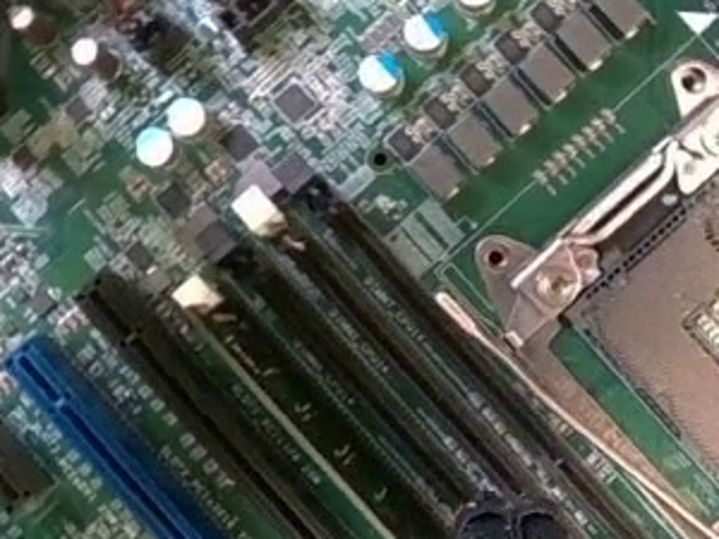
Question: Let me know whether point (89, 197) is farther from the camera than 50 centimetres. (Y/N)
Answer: N.

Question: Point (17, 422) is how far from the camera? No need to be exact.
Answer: Looks like 21 centimetres.

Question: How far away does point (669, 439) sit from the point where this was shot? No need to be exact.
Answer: Close to 20 centimetres.

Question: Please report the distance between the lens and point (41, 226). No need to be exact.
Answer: Maybe 21 centimetres.

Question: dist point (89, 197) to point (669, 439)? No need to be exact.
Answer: About 14 centimetres apart.

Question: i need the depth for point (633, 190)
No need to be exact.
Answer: Estimated at 19 centimetres.

